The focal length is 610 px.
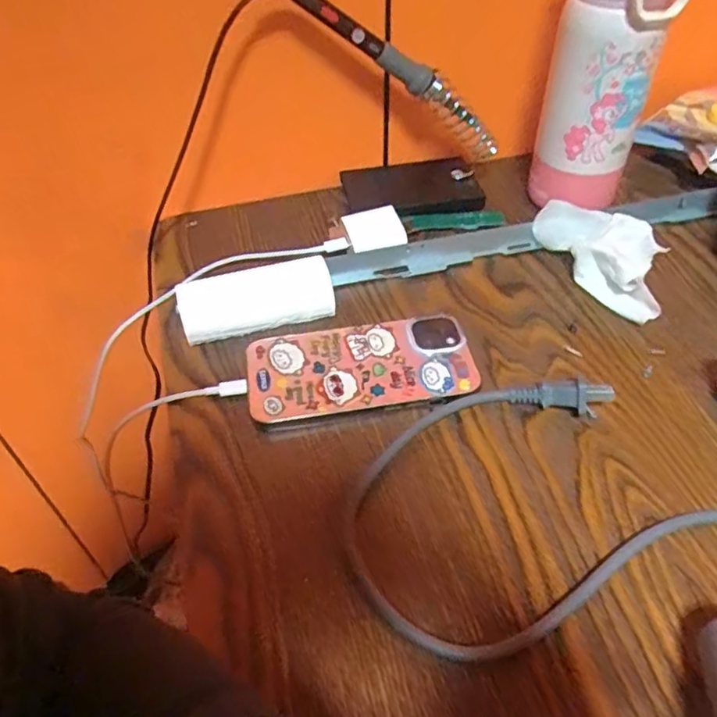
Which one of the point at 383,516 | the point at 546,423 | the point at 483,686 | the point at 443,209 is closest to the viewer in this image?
the point at 483,686

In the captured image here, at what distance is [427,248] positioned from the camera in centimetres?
45.6

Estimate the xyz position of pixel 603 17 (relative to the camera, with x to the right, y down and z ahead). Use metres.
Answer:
(0.170, -0.236, 0.421)

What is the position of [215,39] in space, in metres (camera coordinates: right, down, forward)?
(-0.085, -0.189, 0.360)

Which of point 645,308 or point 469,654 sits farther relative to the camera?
point 645,308

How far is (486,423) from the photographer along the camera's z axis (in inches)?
14.38

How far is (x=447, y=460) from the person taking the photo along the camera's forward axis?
35.0 centimetres

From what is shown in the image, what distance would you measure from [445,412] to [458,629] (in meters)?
0.126

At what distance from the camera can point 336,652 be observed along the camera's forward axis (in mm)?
280

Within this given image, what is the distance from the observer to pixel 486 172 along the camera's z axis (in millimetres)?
511

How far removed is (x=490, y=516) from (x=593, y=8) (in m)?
0.349

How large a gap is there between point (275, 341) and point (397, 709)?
0.729 feet

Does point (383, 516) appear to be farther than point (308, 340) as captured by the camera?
No

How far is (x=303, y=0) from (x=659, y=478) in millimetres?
358

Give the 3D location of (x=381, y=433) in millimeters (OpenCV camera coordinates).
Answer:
(14, 45, 360)

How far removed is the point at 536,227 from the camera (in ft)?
1.508

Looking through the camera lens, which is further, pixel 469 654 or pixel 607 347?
pixel 607 347

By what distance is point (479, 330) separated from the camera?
0.409 m

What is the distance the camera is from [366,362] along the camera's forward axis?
386mm

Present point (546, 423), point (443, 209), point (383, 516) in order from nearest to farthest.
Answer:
1. point (383, 516)
2. point (546, 423)
3. point (443, 209)

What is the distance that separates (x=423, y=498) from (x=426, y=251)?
0.658ft

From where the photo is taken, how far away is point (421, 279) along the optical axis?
0.451 meters

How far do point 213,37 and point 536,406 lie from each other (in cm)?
28.9
